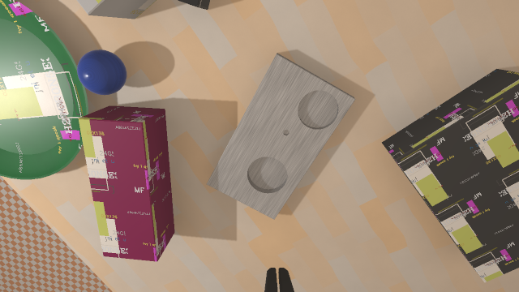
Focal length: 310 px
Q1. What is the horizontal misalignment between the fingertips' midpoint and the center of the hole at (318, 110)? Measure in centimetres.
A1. 3.9

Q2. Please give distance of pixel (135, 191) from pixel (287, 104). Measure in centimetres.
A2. 16.1

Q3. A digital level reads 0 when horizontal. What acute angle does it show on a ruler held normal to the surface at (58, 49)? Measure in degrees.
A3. 61

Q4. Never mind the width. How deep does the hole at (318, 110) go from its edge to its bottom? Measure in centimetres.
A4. 0.6

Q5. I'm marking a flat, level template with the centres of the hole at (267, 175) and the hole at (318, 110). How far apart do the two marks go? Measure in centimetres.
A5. 8.1

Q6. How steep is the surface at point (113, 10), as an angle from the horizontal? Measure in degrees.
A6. 90

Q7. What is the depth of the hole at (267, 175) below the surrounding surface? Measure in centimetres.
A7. 0.9

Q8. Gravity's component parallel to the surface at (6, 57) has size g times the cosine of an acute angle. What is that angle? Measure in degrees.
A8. 90

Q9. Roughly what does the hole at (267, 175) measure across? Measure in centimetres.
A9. 4.0

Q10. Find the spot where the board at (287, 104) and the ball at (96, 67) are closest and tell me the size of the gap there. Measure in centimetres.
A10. 10.9

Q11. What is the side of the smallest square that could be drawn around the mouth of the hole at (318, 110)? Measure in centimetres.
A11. 3.6

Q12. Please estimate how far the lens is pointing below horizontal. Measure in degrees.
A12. 69

